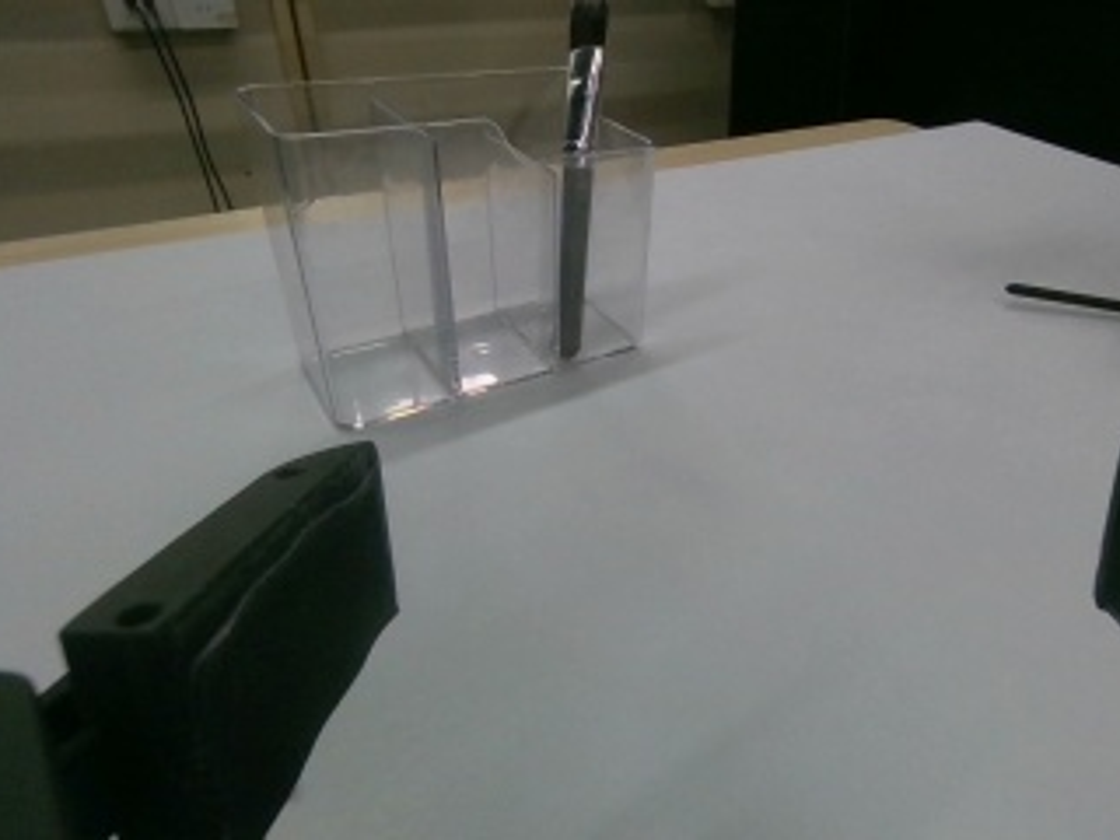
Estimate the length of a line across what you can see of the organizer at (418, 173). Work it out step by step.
Real size ~ 11.3 cm
Edge pixels: (434, 77), (502, 381)
Apparent size = sqrt((502 - 434)**2 + (381 - 77)**2) = 312 px
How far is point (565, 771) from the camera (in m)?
0.171
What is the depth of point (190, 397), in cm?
27.3
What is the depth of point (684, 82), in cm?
182.0
